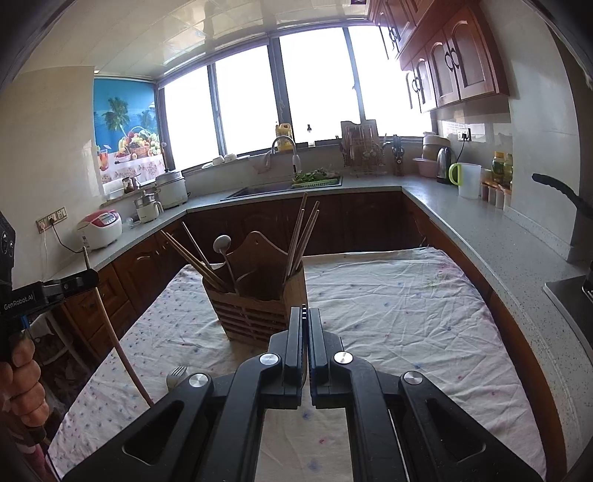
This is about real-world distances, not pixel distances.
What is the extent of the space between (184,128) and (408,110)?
7.147ft

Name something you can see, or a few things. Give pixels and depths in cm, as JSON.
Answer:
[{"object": "spoon", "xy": [221, 243], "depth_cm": 38.6}, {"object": "holder", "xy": [259, 308], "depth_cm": 30.9}, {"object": "flower-print cloth", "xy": [389, 315], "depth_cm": 38.9}]

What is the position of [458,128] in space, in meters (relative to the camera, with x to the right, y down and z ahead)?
(1.124, -0.903, 1.156)

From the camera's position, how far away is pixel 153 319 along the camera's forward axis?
0.462 m

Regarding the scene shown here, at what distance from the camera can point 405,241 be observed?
116.4 centimetres

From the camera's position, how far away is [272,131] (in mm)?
1848

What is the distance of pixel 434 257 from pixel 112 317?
1.382 metres

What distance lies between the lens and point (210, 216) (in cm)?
146.5

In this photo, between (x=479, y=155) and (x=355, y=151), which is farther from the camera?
(x=355, y=151)

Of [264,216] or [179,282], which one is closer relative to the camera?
[179,282]

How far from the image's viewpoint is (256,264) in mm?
359

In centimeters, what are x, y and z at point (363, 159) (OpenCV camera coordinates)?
(43.9, -66.7, 147.1)

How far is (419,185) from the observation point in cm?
112.1

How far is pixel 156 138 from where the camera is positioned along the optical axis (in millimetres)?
1827

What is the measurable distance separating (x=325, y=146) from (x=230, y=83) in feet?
3.881

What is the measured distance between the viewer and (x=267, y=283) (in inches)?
13.82

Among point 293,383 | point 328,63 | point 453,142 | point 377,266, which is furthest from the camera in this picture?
point 328,63

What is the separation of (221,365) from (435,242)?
30.14 inches
